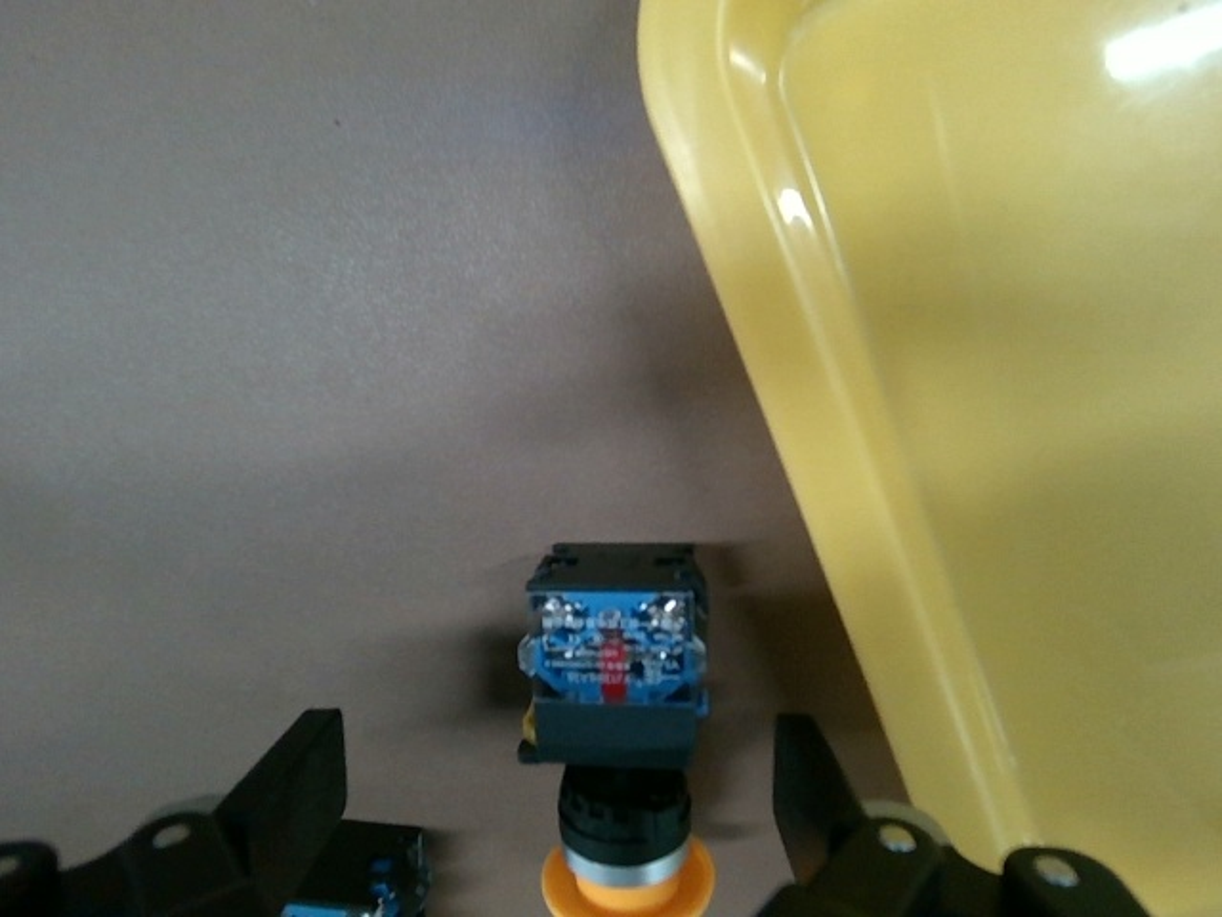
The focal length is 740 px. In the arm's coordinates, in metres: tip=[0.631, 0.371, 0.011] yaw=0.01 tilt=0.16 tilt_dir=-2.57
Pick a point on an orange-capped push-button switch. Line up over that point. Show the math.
Orange-capped push-button switch: at (611, 767)
Where the gripper would land: (567, 730)
Gap right in the image ≈ 0.011 m
Gap up in the image ≈ -0.002 m
Image right, in the arm's axes = (cos(yaw), sin(yaw)) = (cos(0.01), sin(0.01)) = (1.000, 0.010)
Image up, in the arm's axes = (-sin(yaw), cos(yaw)) = (-0.010, 1.000)
Move = gap right × image right + gap up × image up = 0.011 × (1.000, 0.010) + (-0.002) × (-0.010, 1.000) = (0.011, -0.002) m
Target = tip + move = (0.631, 0.371) + (0.011, -0.002) = (0.642, 0.369) m
Length of the move = √(0.011² + (-0.002)²) = 0.011 m
Already lined up (within 0.02 m)? 0.011 < 0.02, so yes
